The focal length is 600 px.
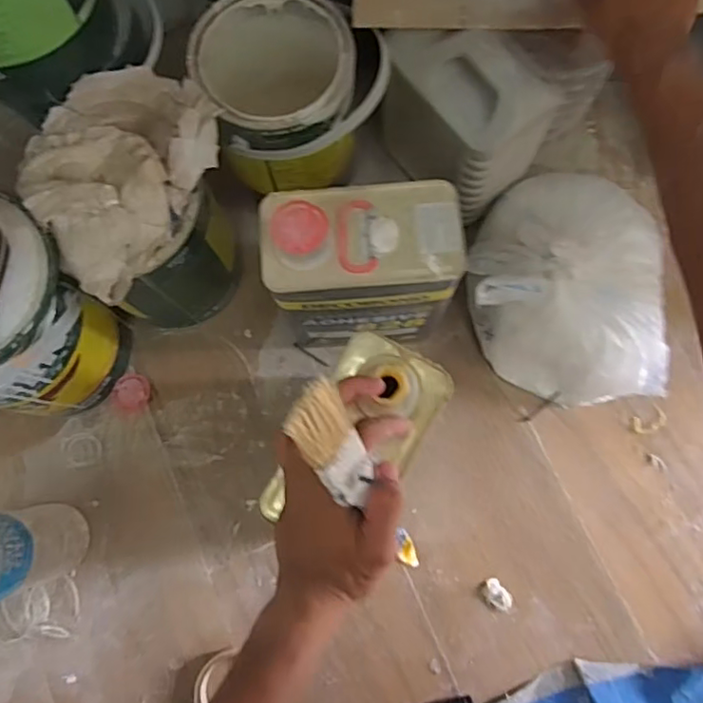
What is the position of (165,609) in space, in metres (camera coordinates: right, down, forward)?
(-0.205, 0.282, 0.680)

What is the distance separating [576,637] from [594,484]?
164 millimetres

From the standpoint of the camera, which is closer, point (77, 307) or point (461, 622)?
point (77, 307)

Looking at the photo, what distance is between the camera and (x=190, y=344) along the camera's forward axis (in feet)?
2.391

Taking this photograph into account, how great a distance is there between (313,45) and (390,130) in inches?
5.36

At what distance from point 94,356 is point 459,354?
41.2 cm

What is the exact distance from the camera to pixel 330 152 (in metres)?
0.655

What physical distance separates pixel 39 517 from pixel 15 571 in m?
0.165

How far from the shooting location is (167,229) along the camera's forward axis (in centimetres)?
53.3

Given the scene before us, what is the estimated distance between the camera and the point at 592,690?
0.646 metres

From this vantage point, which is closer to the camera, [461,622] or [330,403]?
[330,403]

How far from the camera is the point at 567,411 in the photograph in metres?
0.702

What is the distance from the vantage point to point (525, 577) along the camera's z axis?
0.678 m

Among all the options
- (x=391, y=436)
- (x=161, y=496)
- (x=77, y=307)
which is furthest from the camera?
(x=161, y=496)

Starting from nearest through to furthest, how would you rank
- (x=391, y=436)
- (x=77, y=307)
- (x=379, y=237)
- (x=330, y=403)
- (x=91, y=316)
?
1. (x=330, y=403)
2. (x=391, y=436)
3. (x=379, y=237)
4. (x=77, y=307)
5. (x=91, y=316)

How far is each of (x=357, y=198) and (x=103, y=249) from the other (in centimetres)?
22.5

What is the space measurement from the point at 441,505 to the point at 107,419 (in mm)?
401

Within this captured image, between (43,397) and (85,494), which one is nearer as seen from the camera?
(43,397)

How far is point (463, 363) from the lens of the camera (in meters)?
0.711

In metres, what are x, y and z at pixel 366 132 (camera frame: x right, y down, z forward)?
(0.019, -0.277, 0.738)

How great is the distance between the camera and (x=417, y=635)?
2.187 feet

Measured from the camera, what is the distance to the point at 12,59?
50.8 cm

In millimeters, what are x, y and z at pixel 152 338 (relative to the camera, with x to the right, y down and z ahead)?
(-242, -18, 730)
